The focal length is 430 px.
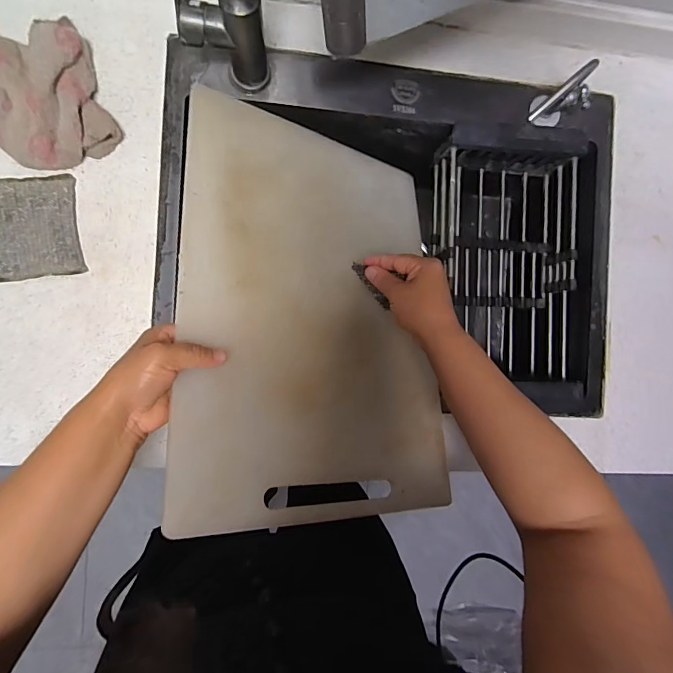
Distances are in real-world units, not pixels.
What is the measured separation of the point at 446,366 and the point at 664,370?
1.339 feet

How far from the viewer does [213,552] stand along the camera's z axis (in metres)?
0.509

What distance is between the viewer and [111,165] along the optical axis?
50.3 centimetres

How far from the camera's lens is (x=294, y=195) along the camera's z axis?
49.8cm

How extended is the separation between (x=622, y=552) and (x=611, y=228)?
45.1 cm

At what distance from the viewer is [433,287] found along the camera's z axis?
1.398 ft

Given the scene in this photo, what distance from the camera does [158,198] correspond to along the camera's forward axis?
1.685 ft

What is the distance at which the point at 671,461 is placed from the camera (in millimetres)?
593

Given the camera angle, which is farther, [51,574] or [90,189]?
[90,189]

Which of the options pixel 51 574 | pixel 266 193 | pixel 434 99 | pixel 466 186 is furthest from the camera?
pixel 466 186

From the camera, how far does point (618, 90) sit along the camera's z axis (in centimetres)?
60.9

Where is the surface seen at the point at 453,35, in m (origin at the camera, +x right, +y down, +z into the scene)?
(0.156, -0.402, 0.573)

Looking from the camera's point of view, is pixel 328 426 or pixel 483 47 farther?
pixel 483 47

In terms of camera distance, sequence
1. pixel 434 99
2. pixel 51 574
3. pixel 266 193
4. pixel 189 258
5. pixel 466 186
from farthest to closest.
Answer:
1. pixel 466 186
2. pixel 434 99
3. pixel 266 193
4. pixel 189 258
5. pixel 51 574

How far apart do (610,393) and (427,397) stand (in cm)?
27.3

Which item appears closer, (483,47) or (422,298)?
(422,298)

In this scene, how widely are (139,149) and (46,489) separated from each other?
15.30 inches

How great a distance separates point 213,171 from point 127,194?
130mm

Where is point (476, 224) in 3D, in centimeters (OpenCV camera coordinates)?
(21.3, -17.1, 65.5)

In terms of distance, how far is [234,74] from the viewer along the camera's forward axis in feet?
1.701

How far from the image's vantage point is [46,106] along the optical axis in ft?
1.506

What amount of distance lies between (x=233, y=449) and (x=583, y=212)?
55.8 cm

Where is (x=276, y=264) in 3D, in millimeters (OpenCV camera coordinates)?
(-63, -76, 453)
